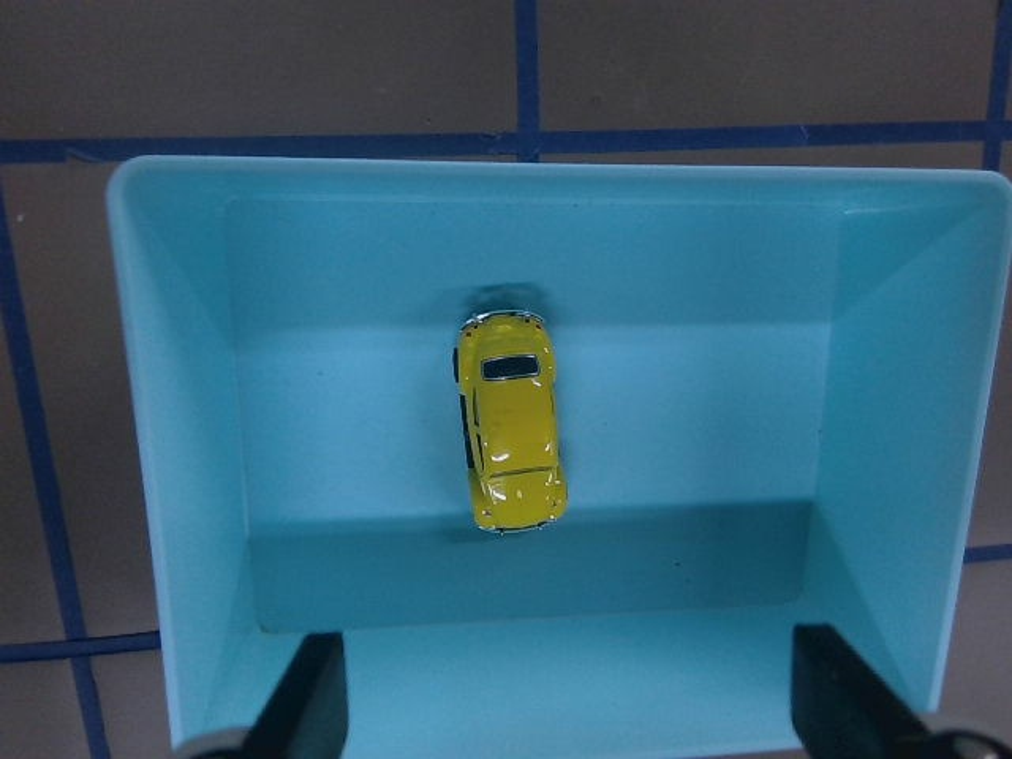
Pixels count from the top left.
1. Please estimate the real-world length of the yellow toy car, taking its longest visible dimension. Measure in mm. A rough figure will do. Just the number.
107
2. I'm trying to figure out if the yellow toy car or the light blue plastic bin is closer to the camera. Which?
yellow toy car
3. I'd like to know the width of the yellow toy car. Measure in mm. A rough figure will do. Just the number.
42
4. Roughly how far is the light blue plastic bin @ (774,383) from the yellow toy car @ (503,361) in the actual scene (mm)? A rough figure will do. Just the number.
150
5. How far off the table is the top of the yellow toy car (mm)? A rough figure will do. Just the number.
37
